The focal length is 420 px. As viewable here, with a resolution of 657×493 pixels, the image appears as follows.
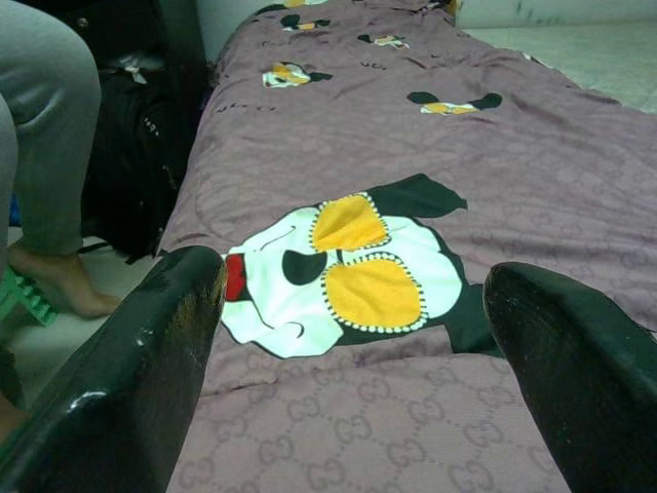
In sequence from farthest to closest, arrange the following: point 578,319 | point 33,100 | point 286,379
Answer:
point 33,100 > point 286,379 > point 578,319

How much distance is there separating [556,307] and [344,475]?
14.1 cm

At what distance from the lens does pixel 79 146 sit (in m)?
0.661

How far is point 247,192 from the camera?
0.431m

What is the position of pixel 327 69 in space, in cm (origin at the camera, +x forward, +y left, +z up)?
(81.5, 0.7, 34.4)

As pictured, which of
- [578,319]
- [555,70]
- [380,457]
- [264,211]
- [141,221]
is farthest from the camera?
[141,221]

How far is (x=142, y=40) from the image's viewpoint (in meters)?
0.930

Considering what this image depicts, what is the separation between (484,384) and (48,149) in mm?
676

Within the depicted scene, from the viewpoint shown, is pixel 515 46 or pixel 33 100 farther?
pixel 515 46

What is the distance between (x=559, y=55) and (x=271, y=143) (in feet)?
2.708

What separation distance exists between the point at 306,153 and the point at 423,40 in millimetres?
674

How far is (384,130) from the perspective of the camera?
0.558m

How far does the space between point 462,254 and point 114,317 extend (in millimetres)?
291

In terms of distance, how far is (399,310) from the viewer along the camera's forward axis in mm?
277

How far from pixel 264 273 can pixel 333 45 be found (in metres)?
0.794

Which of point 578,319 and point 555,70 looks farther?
point 555,70

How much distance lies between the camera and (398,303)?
28.2cm

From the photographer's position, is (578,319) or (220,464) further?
(220,464)

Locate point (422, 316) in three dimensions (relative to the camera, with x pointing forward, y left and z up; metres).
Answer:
(0.273, -0.059, -0.046)

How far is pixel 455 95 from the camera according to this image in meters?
0.676

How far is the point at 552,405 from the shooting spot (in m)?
0.075

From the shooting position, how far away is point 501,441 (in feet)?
0.606

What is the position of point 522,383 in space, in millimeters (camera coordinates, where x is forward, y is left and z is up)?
(86, -40, -29)
